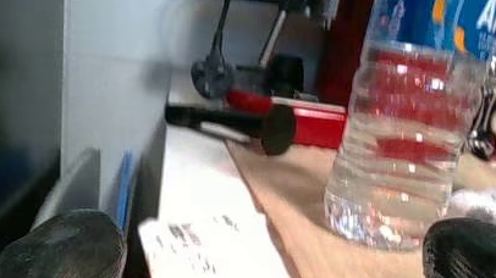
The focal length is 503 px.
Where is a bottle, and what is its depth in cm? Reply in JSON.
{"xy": [428, 76], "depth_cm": 23.2}
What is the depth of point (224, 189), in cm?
32.9
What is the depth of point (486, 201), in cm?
26.3
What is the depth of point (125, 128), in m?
0.702
